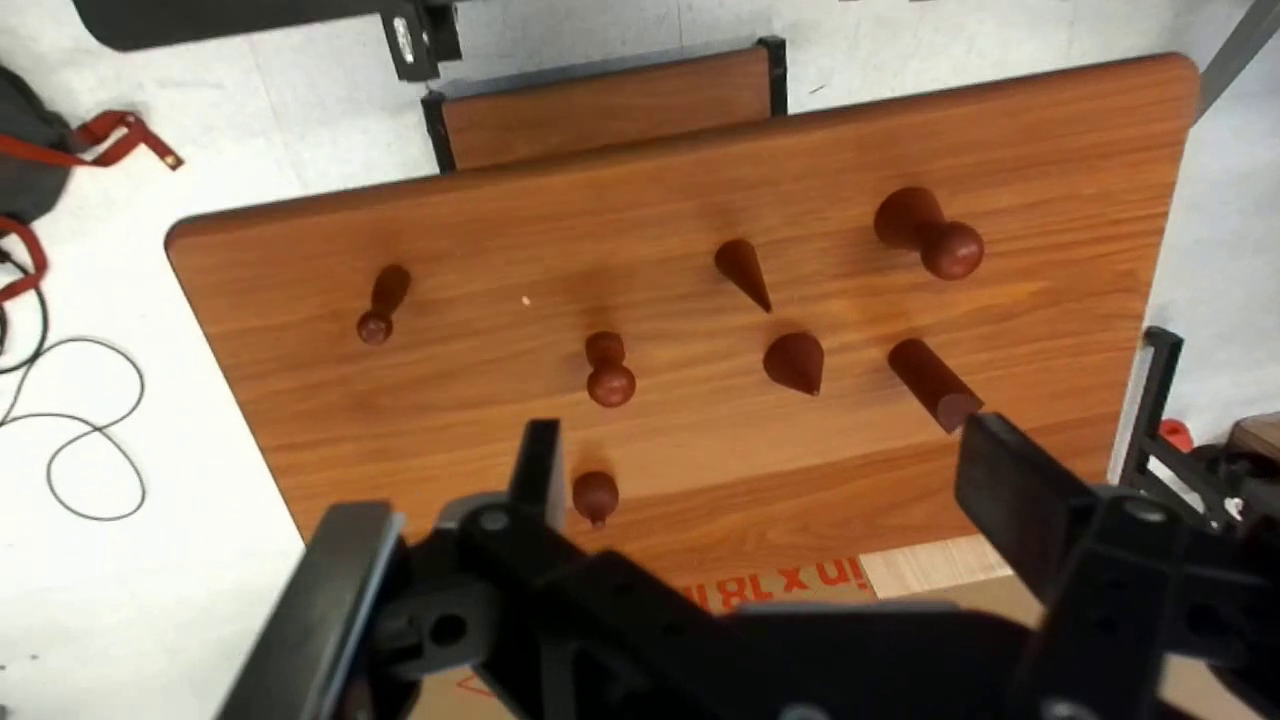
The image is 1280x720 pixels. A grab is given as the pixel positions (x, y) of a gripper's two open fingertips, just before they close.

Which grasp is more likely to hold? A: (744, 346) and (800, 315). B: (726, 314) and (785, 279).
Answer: B

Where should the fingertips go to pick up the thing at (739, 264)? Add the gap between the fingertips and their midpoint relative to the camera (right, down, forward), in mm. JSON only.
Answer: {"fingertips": [[719, 318], [792, 274]], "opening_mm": 51, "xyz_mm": [69, -39, 443]}

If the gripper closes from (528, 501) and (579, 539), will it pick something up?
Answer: No

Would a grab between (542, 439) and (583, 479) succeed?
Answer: No

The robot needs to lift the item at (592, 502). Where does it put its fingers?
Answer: [[554, 492], [635, 497]]

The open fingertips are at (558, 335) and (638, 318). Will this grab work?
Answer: No

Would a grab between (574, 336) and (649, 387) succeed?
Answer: Yes

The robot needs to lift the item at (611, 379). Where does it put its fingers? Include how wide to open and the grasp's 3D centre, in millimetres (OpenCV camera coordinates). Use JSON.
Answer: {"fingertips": [[568, 376], [646, 358]], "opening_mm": 47, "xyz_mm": [-21, 3, 436]}

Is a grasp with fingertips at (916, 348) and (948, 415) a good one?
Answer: Yes

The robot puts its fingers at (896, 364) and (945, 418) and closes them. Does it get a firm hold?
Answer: Yes

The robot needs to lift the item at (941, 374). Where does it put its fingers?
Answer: [[895, 402], [965, 355]]

